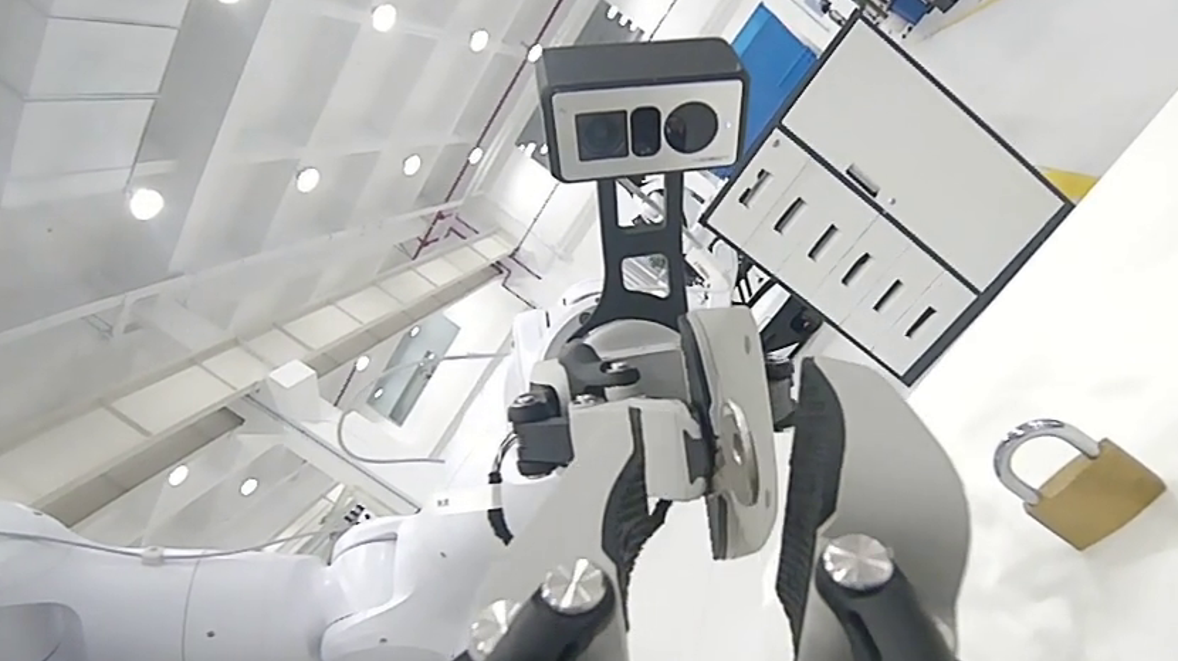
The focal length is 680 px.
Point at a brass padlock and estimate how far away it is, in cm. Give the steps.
Location: (1086, 487)
Endpoints: (1041, 522), (1103, 439)
Span in pixels = sqrt((1103 - 1041)^2 + (522 - 439)^2) = 104 px
Real span ≈ 4.3 cm
Depth = focal length * real span / span in pixels = 680 * 4.3 / 104 = 28.1 cm
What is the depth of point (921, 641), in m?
0.08
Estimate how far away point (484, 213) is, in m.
5.93
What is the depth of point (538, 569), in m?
0.09
